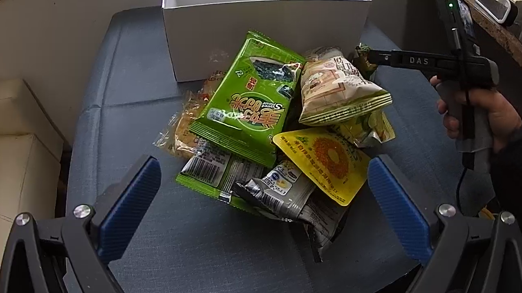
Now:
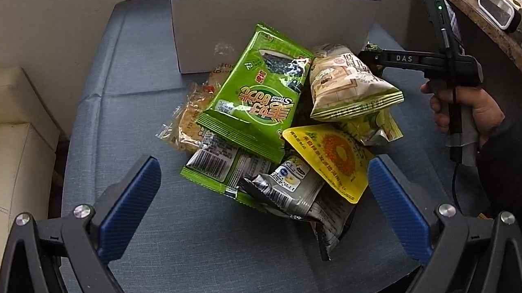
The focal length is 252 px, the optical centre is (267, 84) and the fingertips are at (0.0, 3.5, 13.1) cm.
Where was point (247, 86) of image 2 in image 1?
[238, 93]
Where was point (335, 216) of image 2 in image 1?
[327, 219]
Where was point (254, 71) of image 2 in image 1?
[245, 78]
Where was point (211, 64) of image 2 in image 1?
[206, 71]
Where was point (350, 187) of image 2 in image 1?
[342, 190]
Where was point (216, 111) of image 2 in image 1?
[208, 119]
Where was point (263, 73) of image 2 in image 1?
[254, 80]
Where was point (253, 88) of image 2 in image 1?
[244, 95]
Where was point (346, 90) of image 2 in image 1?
[334, 94]
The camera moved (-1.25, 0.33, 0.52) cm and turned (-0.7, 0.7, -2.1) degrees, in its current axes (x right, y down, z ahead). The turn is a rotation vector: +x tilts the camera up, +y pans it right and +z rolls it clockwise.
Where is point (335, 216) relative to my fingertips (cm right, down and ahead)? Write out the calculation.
Same point in image 1: (327, 219)
Lens distortion: too large to triangulate
Depth by eye ≈ 18.6 cm
Right of the camera ≈ 5.8 cm
Down from the camera ≈ 11.2 cm
From the fingertips = (right, down, depth) − fingertips = (5.8, 11.2, 18.6) − (0.0, 3.5, 13.1) = (5.8, 7.7, 5.5) cm
Would closing now pinch that exact spot? no
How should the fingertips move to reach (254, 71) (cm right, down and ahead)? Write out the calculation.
Same point in image 1: (245, 78)
Lens distortion: small
Without the rotation = (245, 78) rotated by (0.7, -0.7, 2.1) degrees = (242, 74)
Disparity in x = 242 − 254 = -12 px
Pixels from centre = 242 − 267 = -25 px
Depth = (focal length × move right − pixels from centre × move ahead) / disparity = (252 × (-1.25) − (-25) × 0.52) / (-12) = (-315 − (-13)) / (-12) = -302 / (-12) = 25.2 cm
Right of the camera = (x − centre x) × depth / focal length = (254 − 267) × 25.2 / 252 = -1.3 cm
Down from the camera = (y − centre y) × depth / focal length = (71 − 84) × 25.2 / 252 = -1.3 cm
From the fingertips = (right, down, depth) − fingertips = (-1.3, -1.3, 25.2) − (0.0, 3.5, 13.1) = (-1.3, -4.8, 12.1) cm
Would closing now pinch that exact spot? no
